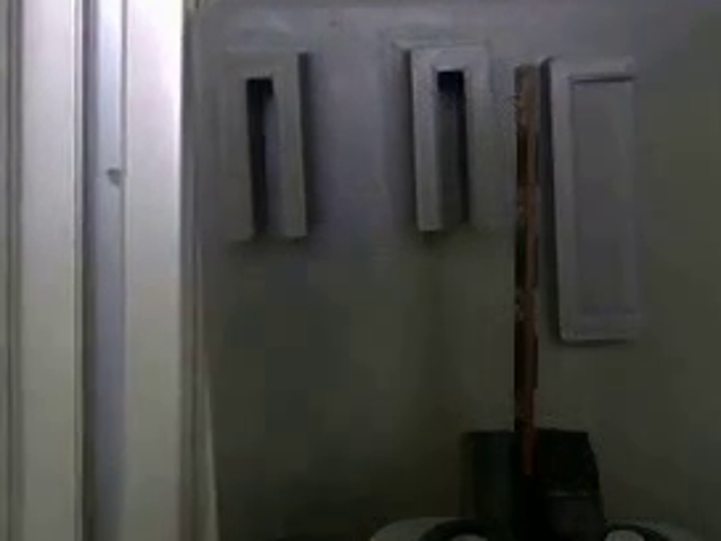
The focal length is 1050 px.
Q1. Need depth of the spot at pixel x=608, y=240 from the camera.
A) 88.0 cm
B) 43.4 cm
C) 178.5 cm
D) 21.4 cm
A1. D

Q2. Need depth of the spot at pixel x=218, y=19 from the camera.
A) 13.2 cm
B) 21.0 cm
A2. B

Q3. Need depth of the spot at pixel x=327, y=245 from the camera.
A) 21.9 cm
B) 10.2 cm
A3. A

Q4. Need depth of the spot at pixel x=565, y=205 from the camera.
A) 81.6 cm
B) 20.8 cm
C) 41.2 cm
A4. B

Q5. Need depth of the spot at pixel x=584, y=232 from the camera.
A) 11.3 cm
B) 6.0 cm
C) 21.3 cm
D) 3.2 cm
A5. C

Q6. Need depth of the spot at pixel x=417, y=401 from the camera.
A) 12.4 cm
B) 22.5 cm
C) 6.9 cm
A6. B

